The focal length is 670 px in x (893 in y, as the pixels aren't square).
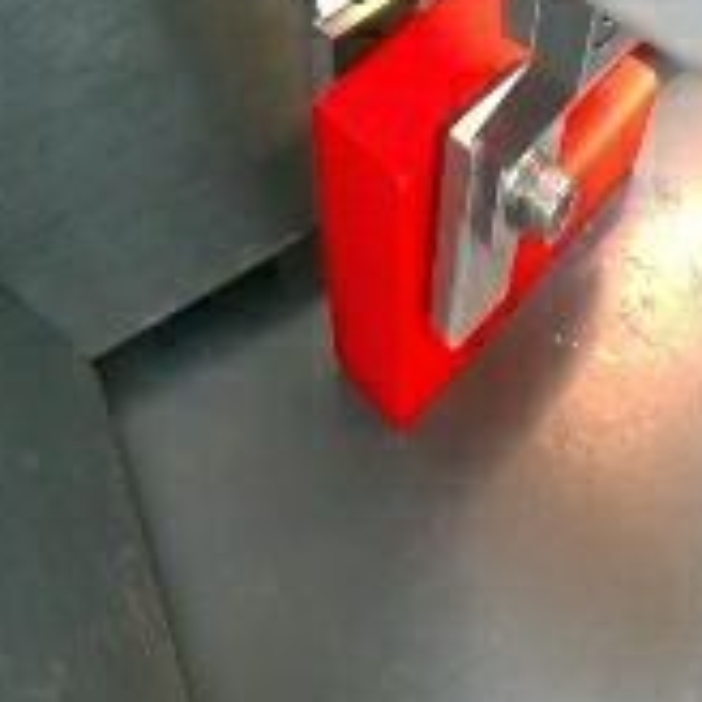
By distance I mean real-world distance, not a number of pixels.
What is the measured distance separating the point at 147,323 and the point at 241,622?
0.064 m

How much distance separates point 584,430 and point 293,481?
0.071 meters

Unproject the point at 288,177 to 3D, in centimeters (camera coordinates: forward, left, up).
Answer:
(18.2, 1.7, 3.5)

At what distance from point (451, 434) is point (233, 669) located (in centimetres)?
6.5

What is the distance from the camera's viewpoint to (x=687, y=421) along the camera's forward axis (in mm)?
160

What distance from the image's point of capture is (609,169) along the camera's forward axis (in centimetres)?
18.5

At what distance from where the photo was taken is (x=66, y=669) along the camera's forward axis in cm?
11.6

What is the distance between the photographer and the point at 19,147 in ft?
0.537

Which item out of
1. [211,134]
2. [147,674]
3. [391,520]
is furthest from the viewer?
[211,134]

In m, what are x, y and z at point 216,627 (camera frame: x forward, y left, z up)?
(0.144, 0.029, -0.045)

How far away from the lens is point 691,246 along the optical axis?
0.186 metres

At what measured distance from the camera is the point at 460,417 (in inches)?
6.50

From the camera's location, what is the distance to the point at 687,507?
0.490 feet

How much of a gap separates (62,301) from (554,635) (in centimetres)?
13.0

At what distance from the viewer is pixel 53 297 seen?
0.167 meters

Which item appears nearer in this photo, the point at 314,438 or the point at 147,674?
the point at 147,674

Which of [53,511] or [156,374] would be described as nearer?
[53,511]

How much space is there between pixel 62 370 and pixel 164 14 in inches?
2.80

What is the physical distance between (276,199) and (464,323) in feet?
0.220

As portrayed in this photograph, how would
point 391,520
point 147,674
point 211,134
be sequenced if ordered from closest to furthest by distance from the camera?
point 147,674 < point 391,520 < point 211,134

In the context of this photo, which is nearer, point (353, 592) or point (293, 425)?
point (353, 592)

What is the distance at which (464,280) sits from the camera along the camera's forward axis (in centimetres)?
12.8

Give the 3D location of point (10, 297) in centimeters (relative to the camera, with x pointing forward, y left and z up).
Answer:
(16.4, 8.2, 1.0)
